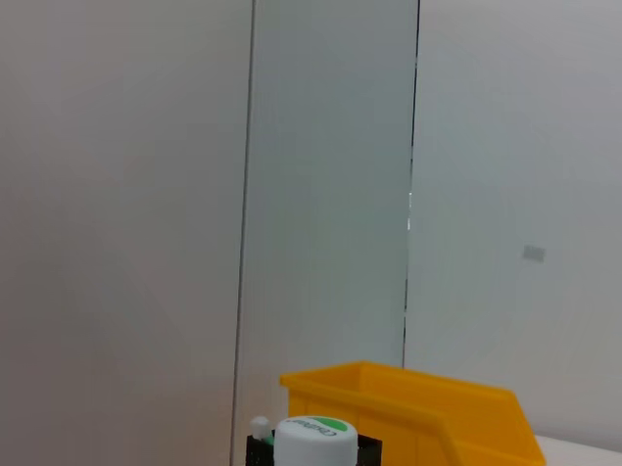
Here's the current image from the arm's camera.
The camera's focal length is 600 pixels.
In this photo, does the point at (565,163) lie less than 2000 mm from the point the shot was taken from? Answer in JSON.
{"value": true}
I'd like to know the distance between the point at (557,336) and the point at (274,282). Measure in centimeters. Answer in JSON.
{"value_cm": 44.8}
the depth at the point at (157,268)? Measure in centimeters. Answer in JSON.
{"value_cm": 58.2}
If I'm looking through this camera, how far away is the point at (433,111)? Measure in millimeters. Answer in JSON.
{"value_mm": 1011}
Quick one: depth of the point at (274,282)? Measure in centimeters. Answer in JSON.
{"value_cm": 72.9}
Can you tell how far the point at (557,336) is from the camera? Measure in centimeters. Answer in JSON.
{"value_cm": 89.0}
